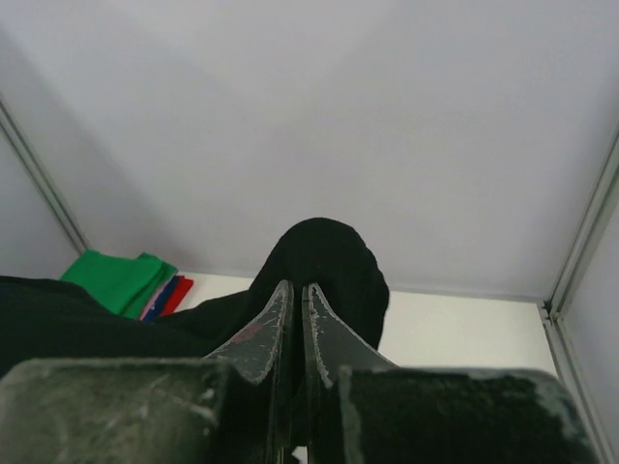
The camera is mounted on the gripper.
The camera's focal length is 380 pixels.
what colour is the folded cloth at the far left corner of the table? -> The folded cloth there is green.
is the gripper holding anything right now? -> Yes, it's holding a piece of black fabric.
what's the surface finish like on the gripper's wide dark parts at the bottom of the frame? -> worn and scuffed
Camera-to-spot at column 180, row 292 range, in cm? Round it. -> 94
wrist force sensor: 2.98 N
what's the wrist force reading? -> The wrist force sensor reads 2.98 N.
